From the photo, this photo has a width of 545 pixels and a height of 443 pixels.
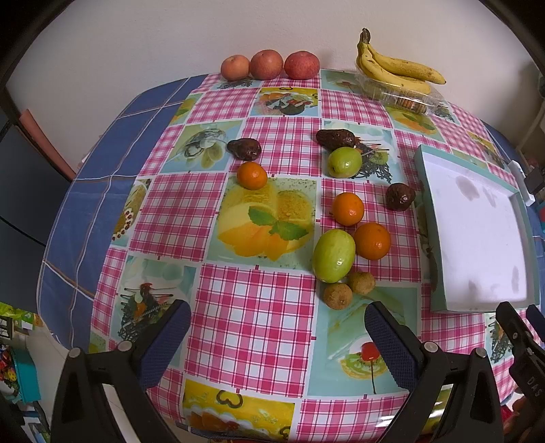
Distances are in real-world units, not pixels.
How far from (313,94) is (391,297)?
36.4cm

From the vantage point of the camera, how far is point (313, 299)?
7.67 inches

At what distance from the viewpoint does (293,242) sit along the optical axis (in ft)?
0.720

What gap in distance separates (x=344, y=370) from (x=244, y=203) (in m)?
0.211

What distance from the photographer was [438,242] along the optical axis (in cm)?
17.4

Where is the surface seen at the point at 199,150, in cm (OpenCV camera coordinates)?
(-12.0, -13.9, 28.8)

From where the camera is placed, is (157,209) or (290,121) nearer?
(157,209)

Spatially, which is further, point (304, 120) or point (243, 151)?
point (304, 120)

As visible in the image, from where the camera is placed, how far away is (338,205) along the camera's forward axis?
0.204 meters

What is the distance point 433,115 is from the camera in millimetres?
305

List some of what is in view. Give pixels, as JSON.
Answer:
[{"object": "clear plastic box", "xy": [402, 93]}]

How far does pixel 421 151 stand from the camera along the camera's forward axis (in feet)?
0.716

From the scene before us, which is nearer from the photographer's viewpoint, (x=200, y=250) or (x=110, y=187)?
(x=200, y=250)

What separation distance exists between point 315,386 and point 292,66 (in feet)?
1.727

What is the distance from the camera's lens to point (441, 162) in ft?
0.774

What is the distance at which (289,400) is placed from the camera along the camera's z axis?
15.3 cm

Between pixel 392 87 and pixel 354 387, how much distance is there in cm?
45.3

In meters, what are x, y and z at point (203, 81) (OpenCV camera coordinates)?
(-0.187, -0.406, 0.401)
